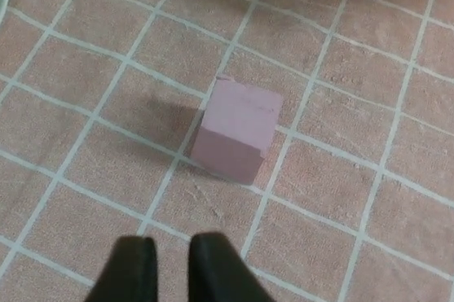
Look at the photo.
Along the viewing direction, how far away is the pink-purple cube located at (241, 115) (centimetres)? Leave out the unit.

35.7

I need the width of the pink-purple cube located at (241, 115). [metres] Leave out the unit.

0.034

